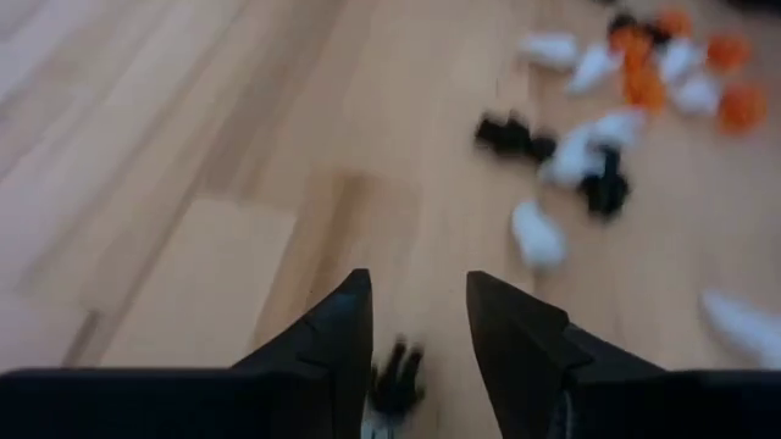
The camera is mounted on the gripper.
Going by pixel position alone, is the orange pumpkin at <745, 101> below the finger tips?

No.

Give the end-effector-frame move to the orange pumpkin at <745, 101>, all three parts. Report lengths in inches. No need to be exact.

Looks like 7 in right, 2 in up and 4 in forward.

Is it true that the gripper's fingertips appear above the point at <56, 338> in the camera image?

Yes.

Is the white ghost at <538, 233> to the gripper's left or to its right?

Easy: right.

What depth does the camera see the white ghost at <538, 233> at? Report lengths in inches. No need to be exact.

6 in or so.

